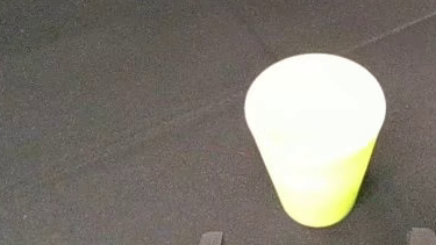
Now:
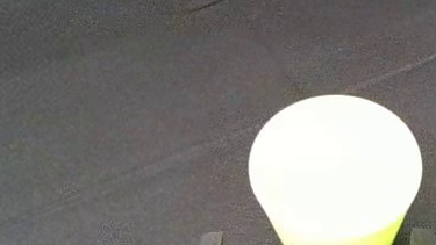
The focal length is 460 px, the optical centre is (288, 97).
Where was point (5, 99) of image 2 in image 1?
[3, 77]
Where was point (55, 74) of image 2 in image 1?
[49, 54]
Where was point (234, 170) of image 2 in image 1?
[223, 130]
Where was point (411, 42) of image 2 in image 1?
[375, 18]
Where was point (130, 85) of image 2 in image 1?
[123, 61]
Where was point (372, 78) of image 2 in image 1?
[342, 49]
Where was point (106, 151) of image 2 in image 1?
[105, 119]
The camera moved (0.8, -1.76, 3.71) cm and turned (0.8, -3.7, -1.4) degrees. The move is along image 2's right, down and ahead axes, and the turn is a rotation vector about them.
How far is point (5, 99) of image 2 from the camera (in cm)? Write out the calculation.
In image 1: (3, 77)
Lens distortion: small
With the camera's turn undone = (3, 77) rotated by (-0.8, 3.7, 1.4) degrees = (43, 78)
Shift in x = 43 − 5 = 38 px
Pixels from centre = 43 − 288 = -245 px
Depth = (focal length × move right − pixels from centre × move ahead) / shift = (460 × 0.8 − (-245) × 3.71) / 38 = (368 − (-908.95)) / 38 = 1276.95 / 38 = 33.6 cm
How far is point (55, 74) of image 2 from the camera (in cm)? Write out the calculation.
In image 1: (49, 54)
Lens distortion: small
With the camera's turn undone = (49, 54) rotated by (-0.8, 3.7, 1.4) degrees = (87, 56)
Shift in x = 87 − 55 = 32 px
Pixels from centre = 87 − 288 = -201 px
Depth = (focal length × move right − pixels from centre × move ahead) / shift = (460 × 0.8 − (-201) × 3.71) / 32 = (368 − (-745.71)) / 32 = 1113.71 / 32 = 34.8 cm
